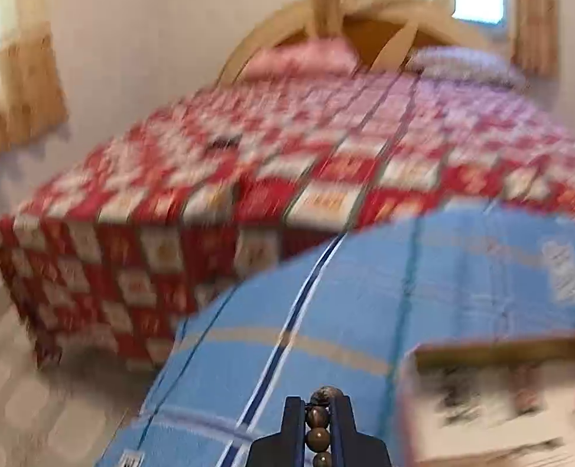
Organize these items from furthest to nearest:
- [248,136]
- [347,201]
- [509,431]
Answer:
[248,136] > [347,201] > [509,431]

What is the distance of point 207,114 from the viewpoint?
3.857ft

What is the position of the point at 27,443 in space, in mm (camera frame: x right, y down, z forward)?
(-837, 583, 773)

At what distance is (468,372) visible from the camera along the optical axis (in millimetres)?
194

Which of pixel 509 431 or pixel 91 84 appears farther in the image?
pixel 91 84

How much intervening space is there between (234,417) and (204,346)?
0.262 feet

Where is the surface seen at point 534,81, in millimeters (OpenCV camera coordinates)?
(1452, -1034, 1726)

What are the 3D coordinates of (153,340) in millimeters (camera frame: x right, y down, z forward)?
(-290, 218, 718)

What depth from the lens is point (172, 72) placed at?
2.430 meters

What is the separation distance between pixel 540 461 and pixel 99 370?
119.5 centimetres

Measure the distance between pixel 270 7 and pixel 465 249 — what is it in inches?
90.50

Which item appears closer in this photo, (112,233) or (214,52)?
(112,233)

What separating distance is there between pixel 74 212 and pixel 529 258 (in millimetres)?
715

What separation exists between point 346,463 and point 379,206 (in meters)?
0.397

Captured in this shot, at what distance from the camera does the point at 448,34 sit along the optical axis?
178.1 cm

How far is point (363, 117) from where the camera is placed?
2.833ft

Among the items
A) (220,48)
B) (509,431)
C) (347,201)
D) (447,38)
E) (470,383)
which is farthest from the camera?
(220,48)

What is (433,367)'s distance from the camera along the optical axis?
7.60 inches

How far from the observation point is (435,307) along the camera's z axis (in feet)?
0.841

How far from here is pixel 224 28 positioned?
2178 mm

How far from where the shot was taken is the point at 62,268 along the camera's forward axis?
2.295ft

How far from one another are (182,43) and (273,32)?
0.674m

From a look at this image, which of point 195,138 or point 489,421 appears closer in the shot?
point 489,421
